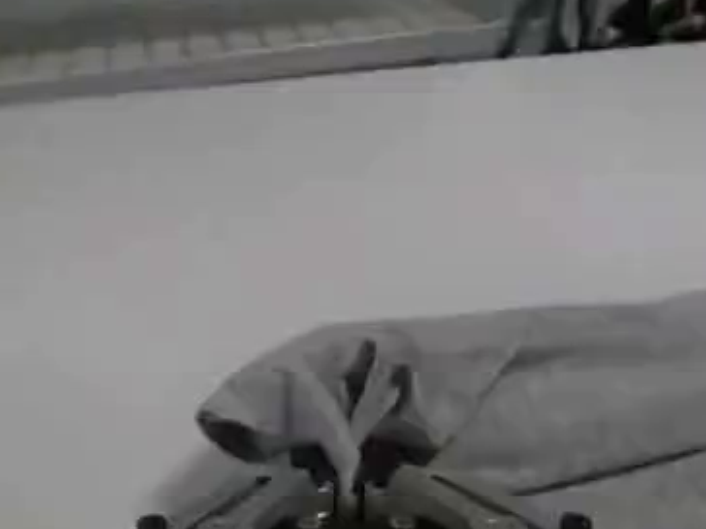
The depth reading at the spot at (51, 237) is 38 centimetres.
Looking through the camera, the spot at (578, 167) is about 45 centimetres away.
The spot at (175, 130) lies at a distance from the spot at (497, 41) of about 66 centimetres.
